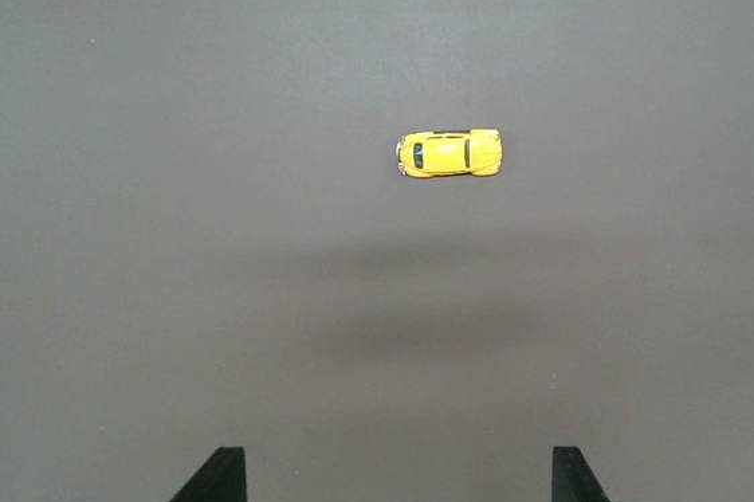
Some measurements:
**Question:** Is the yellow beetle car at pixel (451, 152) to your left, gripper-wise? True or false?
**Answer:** False

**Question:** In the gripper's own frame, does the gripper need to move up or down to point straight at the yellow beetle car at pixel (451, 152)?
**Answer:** Up

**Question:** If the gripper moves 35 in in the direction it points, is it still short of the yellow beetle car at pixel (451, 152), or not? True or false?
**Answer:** False

